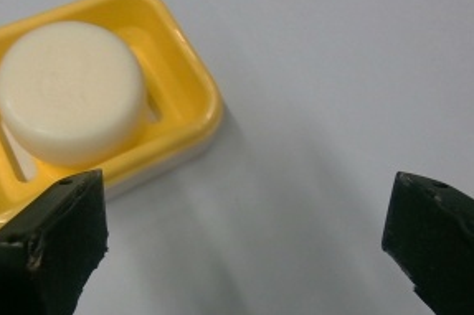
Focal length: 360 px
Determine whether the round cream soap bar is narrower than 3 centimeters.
No.
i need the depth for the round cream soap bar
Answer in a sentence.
It's about 15.4 centimeters away.
